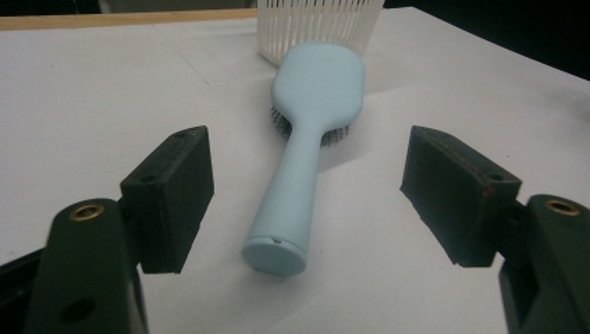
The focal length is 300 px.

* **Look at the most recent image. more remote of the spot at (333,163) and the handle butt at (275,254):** spot at (333,163)
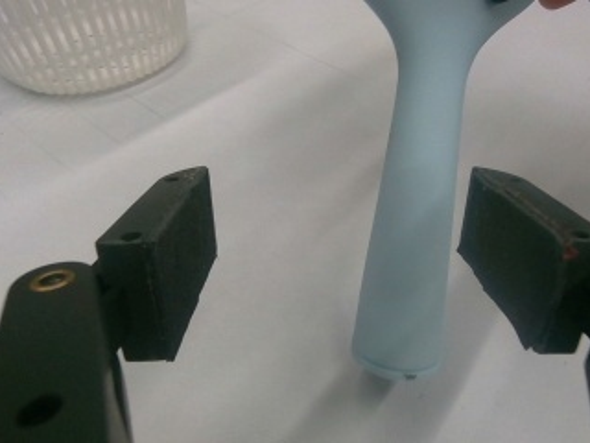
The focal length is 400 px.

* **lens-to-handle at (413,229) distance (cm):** 12
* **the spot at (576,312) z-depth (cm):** 8
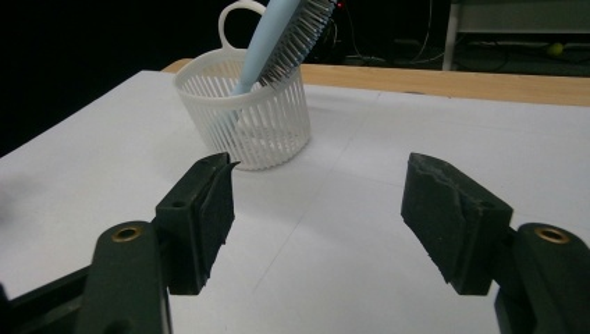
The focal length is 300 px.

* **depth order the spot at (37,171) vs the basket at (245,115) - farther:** spot at (37,171)
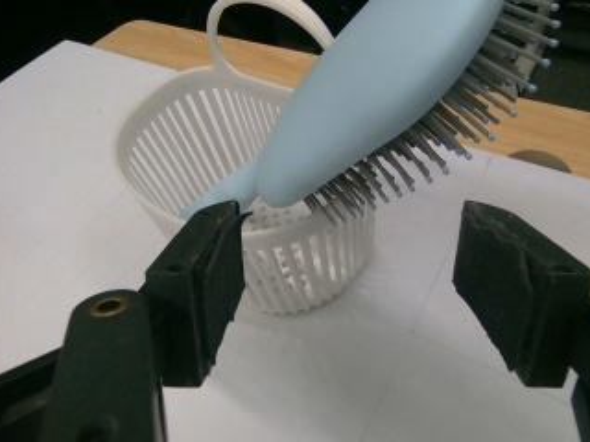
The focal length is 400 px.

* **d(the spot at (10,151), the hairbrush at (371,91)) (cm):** 40
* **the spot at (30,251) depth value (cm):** 30
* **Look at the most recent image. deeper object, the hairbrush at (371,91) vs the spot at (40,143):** spot at (40,143)
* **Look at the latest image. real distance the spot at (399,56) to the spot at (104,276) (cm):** 25
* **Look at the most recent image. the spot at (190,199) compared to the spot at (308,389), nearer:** spot at (308,389)
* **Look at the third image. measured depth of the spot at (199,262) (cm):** 8
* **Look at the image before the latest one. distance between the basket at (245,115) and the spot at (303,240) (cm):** 12
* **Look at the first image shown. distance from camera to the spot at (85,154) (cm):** 19
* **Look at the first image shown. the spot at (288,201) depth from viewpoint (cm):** 15
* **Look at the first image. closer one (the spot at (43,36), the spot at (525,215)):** spot at (525,215)
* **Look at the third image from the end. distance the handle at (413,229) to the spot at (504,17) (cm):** 7
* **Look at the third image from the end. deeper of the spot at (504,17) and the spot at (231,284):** spot at (231,284)
